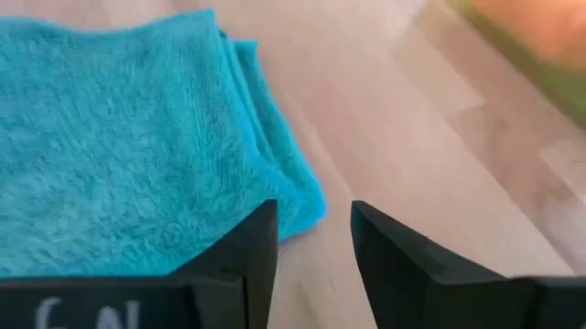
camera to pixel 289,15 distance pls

about 23.8 centimeters

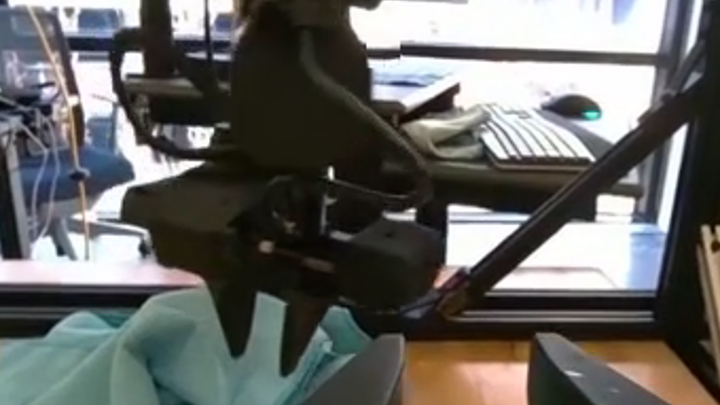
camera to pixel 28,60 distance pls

about 301.3 centimeters

